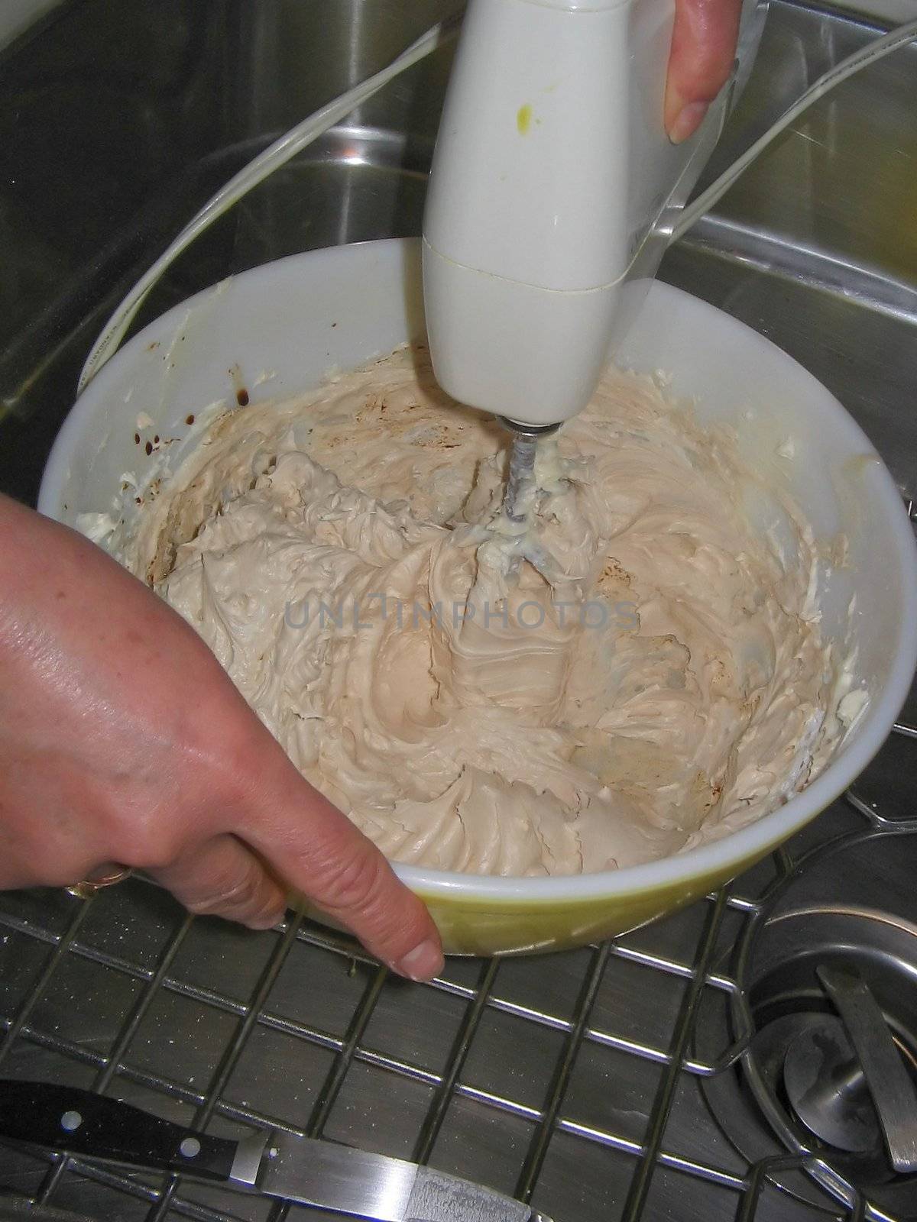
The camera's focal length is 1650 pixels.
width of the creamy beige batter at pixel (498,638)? 21.5 cm
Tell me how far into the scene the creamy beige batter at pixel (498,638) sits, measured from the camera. 47.1 cm
